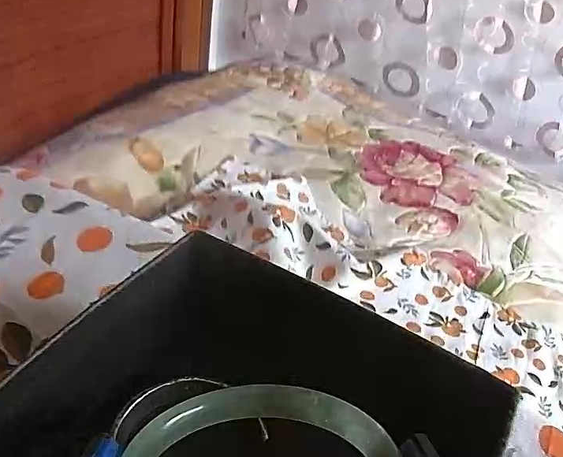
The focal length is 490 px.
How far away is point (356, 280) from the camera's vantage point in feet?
2.060

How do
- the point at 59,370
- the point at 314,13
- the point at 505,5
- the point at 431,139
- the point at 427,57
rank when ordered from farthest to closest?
the point at 314,13 > the point at 427,57 > the point at 505,5 > the point at 431,139 > the point at 59,370

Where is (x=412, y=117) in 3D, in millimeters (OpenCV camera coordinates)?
(342, -299, 1229)

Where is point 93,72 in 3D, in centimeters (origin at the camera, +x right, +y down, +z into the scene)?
(-41.4, -36.9, 100.7)

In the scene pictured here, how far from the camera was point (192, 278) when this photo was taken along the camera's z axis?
0.577ft

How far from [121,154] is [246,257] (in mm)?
671

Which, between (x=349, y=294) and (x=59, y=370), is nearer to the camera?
(x=59, y=370)

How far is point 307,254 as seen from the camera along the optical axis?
642mm

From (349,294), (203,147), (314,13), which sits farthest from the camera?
(314,13)

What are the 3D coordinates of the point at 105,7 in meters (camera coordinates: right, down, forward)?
(-0.377, -0.510, 0.958)

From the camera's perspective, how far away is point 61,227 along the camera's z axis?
265mm

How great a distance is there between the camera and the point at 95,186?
69.9cm

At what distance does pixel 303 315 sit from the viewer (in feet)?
0.521

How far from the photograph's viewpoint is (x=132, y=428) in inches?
6.07

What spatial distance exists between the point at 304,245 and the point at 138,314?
495mm

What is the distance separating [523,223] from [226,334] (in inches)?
34.33

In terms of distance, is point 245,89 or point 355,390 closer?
point 355,390

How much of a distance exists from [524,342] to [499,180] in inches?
19.96

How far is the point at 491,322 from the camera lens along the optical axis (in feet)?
2.087

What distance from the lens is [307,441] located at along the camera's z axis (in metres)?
0.162

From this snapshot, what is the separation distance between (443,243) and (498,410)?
0.696 m

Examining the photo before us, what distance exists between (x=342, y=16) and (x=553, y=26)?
83.2cm

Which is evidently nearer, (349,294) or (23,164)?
(349,294)
